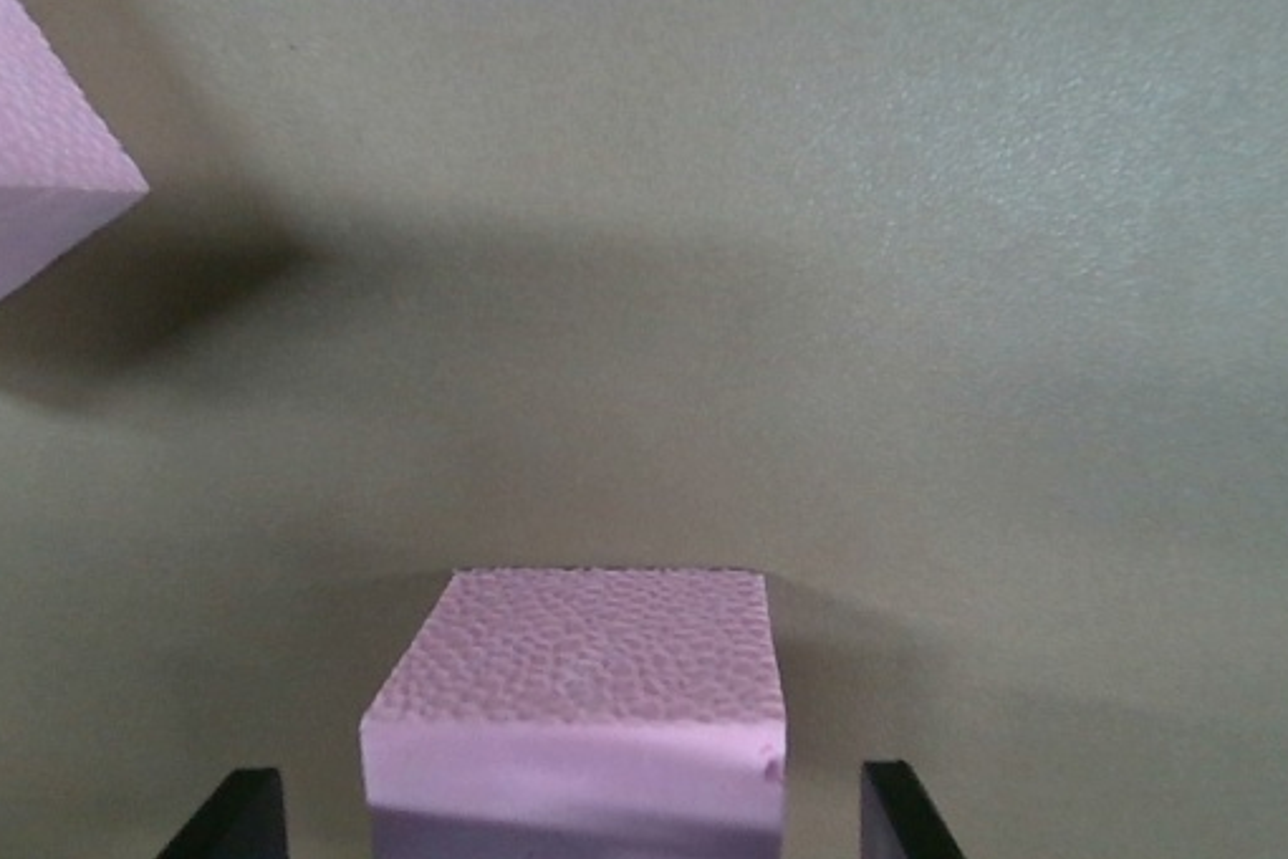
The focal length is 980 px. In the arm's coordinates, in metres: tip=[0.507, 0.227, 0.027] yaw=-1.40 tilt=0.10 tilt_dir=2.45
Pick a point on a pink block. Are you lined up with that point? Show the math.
Pink block: at (574, 733)
Spot straight below the gripper: (575, 776)
Error right in the picture ≈ 0.004 m
Error up in the picture ≈ 0.021 m
Picture right, in the arm's axes = (cos(yaw), sin(yaw)) = (cos(-1.40), sin(-1.40)) = (0.170, -0.985)
Picture up, in the arm's axes = (-sin(yaw), cos(yaw)) = (0.985, 0.170)
Move = error right × picture right + error up × picture up = 0.004 × (0.170, -0.985) + 0.021 × (0.985, 0.170) = (0.021, 0.000) m
Target = tip + move = (0.507, 0.227) + (0.021, 0.000) = (0.528, 0.227) m
Distance to move = √(0.021² + 0.000²) = 0.021 m
Lined up (within 0.02 m)? 0.021 ≥ 0.02, so no
